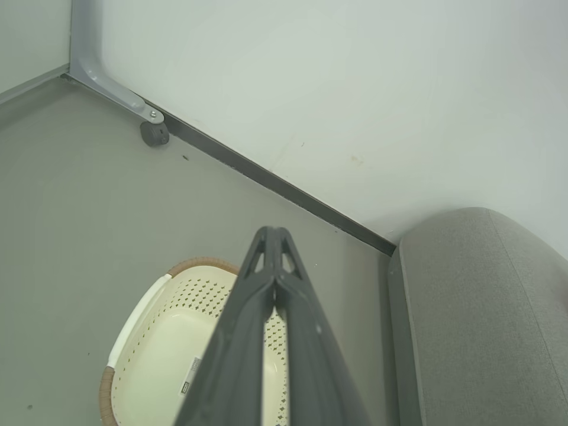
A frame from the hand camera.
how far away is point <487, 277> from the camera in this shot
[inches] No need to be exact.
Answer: Roughly 22in from the viewpoint.
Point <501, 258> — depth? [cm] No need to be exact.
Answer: The depth is 57cm.
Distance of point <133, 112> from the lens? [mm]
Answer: Maybe 664mm.
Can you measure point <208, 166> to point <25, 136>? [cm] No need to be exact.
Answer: Around 39cm, point to point.
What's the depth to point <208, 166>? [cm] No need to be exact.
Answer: Estimated at 76cm.
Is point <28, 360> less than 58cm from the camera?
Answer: Yes
